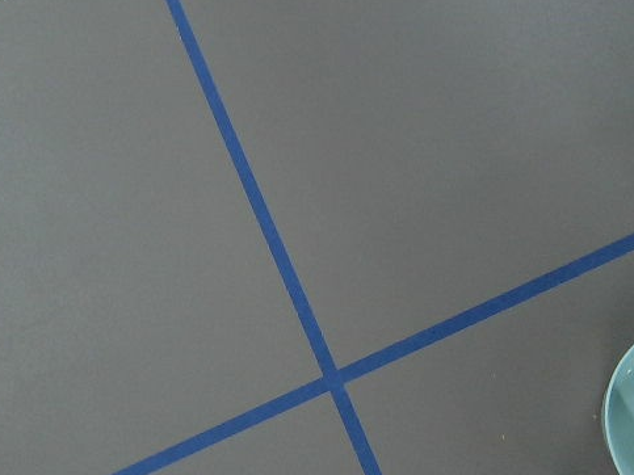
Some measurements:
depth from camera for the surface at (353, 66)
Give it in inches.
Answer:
The surface at (353, 66) sits about 18.1 inches away.
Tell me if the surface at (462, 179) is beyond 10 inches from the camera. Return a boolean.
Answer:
true
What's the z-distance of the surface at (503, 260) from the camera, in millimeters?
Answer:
Close to 411 millimeters.
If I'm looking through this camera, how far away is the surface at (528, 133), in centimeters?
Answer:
I'd estimate 43.0 centimeters.
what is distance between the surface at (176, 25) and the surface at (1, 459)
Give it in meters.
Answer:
0.346 meters
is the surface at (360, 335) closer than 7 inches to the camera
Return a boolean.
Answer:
false
